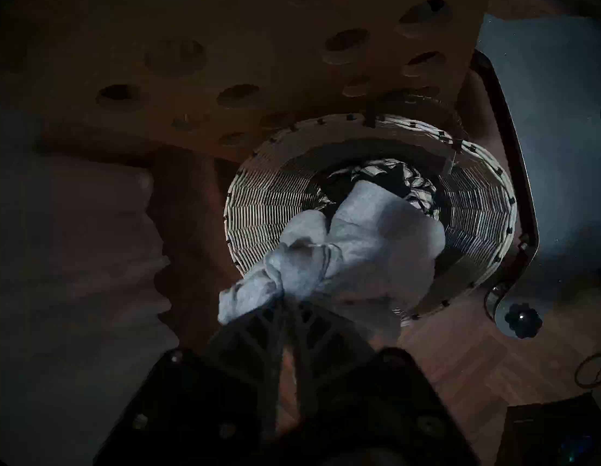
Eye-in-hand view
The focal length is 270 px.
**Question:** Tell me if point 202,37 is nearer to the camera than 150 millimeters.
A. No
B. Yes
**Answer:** A

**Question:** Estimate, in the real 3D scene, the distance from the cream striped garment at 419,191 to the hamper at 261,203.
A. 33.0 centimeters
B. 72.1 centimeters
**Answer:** A

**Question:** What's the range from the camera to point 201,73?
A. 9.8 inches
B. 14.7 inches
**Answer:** A

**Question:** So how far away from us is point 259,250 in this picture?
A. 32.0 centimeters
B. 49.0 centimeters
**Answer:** B

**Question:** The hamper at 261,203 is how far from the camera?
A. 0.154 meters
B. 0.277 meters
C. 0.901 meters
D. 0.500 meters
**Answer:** D

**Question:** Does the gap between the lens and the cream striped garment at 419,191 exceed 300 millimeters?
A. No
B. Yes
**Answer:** B

